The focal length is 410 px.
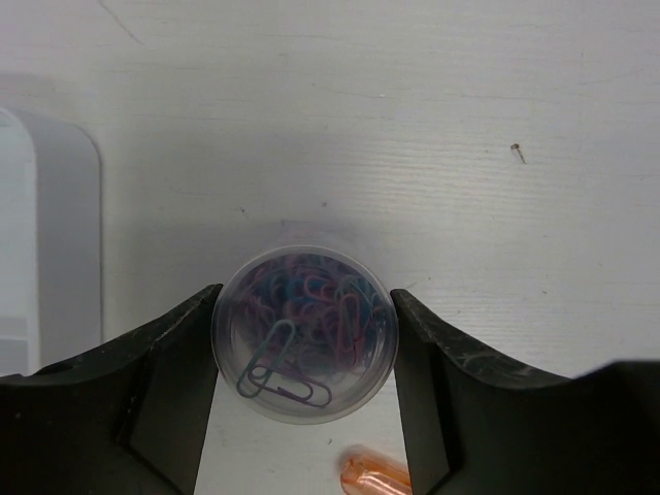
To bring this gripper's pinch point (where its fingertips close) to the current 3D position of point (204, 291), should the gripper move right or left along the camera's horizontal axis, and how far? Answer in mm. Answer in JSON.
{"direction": "left", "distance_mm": 35}

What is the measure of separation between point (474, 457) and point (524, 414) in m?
0.022

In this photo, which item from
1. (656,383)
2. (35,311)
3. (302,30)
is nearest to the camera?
(656,383)

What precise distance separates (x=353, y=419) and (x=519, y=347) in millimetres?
87

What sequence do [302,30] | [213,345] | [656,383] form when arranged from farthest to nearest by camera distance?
1. [302,30]
2. [213,345]
3. [656,383]

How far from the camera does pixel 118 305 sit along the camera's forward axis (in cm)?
19.2

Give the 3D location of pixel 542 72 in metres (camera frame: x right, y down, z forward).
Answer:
(0.094, -0.076, 0.171)

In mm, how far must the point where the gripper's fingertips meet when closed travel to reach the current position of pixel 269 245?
45

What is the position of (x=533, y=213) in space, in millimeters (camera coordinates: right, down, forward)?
(95, -17, 181)

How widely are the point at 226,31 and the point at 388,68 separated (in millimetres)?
71

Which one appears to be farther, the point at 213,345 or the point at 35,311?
the point at 35,311

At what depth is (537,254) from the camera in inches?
7.23

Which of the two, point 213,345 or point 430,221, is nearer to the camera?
point 213,345

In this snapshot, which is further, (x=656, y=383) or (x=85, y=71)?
(x=85, y=71)

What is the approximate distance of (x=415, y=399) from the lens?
0.350 ft

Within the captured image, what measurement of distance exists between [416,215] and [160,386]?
13.0 cm

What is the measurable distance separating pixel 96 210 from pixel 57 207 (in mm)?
27

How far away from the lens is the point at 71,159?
0.527 feet

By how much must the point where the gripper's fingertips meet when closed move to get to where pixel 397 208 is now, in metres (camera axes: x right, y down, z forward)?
(0.039, -0.036, 0.032)

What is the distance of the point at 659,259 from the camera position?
183 mm

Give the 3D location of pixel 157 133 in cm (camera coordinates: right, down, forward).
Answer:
(-7.3, -5.2, 17.9)

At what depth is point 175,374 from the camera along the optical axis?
0.099 metres

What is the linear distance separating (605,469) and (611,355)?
0.615 feet

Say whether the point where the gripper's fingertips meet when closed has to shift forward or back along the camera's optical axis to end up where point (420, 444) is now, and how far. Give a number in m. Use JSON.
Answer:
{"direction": "back", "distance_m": 0.047}

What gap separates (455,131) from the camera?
0.176 meters

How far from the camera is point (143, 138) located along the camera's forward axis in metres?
0.179

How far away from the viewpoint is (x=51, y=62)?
6.90 inches
